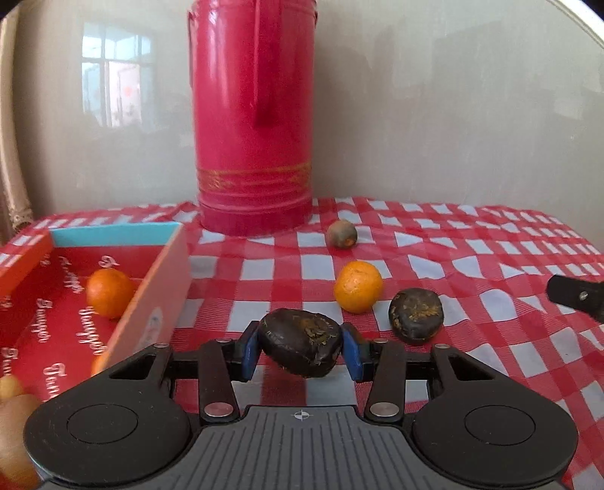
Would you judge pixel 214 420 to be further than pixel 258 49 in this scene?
No

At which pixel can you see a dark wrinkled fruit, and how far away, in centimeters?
(300,340), 12.1 centimeters

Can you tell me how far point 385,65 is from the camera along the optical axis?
34.5 cm

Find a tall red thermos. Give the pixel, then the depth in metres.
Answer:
(253,113), 0.240 metres

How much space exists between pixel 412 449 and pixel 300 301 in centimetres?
18.3

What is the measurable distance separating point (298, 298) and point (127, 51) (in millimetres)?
486

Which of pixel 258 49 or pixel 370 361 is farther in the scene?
pixel 258 49

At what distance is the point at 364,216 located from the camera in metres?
0.365

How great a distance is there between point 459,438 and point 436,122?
0.476 meters

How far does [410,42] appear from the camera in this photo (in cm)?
32.0

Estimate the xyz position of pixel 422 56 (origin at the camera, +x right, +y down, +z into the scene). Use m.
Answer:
(0.193, -0.325, 0.332)

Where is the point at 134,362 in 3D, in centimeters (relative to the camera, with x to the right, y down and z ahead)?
(-5.6, 3.4, 7.8)

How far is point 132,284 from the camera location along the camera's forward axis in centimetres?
19.7

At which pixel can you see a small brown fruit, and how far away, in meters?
[341,233], 0.287 meters

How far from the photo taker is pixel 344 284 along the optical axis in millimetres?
201

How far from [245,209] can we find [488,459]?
0.972ft

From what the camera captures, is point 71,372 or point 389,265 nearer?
point 71,372

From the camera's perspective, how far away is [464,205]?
0.431 m

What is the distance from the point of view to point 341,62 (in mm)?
345

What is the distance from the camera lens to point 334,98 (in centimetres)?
37.5

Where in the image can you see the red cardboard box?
(158, 286)
